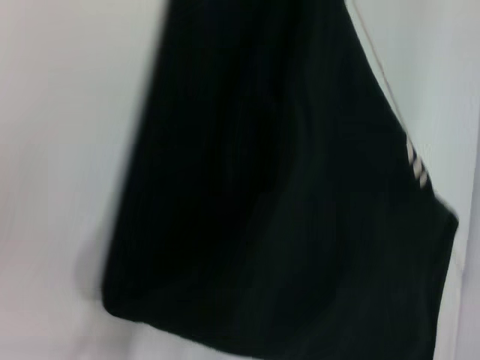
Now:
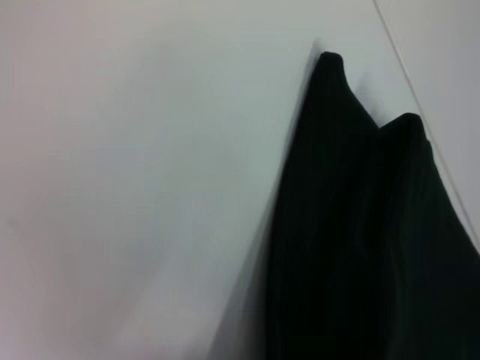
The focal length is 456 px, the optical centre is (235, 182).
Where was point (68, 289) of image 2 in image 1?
out of view
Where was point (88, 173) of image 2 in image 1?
out of view
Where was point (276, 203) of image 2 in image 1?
[162, 43]
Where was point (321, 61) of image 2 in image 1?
out of view
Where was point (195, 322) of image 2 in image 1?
[69, 165]
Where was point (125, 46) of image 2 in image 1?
out of view
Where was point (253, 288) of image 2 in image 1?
[142, 135]
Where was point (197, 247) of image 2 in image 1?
[60, 82]
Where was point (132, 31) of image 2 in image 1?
out of view
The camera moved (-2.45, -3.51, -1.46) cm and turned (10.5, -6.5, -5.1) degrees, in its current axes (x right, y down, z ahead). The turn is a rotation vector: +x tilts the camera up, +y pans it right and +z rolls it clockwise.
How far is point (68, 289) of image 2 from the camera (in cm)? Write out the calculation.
Match in image 1: out of view, so can't triangulate
Estimated depth ≈ 14.1 cm
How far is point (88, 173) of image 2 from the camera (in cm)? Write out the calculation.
Match in image 1: out of view, so can't triangulate
Estimated depth ≈ 14.7 cm
